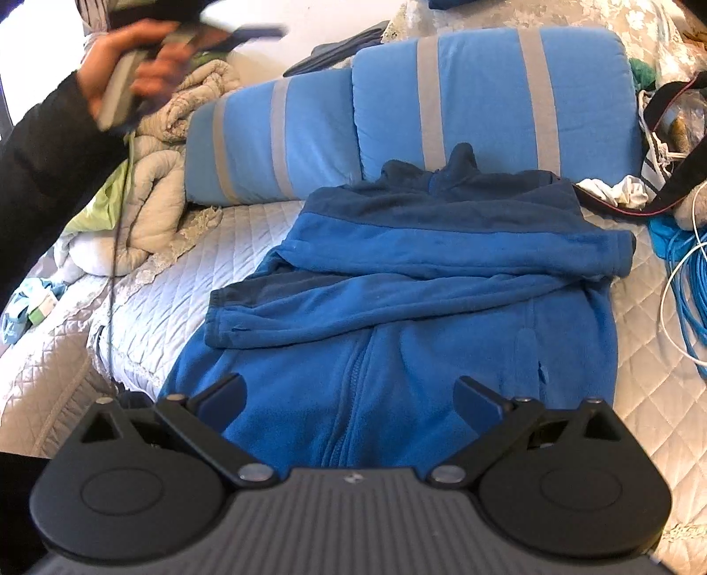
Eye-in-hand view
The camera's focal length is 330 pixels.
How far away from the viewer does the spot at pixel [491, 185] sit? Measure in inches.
18.8 in.
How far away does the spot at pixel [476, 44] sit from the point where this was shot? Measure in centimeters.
44.4 cm.
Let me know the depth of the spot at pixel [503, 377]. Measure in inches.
9.7 in.
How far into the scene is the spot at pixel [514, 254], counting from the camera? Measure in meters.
0.328 m.
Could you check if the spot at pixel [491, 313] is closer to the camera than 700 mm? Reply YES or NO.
YES.
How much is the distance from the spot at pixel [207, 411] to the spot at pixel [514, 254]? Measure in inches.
13.2 in.
